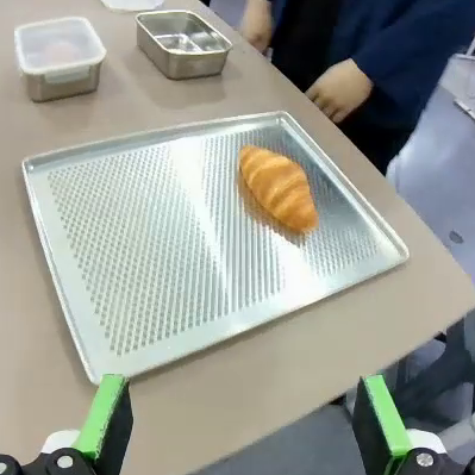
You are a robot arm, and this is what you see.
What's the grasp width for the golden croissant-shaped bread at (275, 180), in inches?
About 2.6 inches across.
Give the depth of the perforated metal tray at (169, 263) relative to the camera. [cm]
About 45.0 centimetres from the camera.
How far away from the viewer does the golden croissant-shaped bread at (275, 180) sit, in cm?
I'd estimate 50.0 centimetres.
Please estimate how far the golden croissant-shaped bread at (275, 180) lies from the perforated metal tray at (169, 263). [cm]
Just about 16.0 centimetres.
